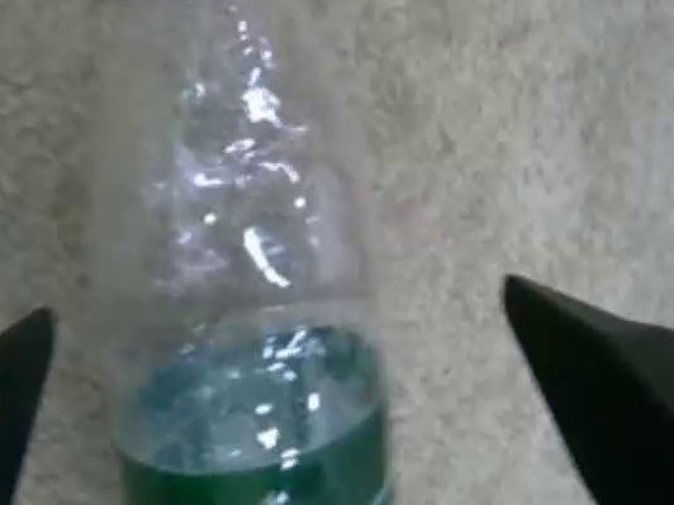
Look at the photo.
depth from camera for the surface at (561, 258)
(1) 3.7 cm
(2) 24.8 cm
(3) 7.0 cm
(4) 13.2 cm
2
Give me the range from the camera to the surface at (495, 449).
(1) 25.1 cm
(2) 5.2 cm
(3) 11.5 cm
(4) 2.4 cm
1
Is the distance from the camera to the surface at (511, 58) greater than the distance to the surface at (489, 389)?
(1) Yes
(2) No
2
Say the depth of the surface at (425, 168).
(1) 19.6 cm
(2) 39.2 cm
1
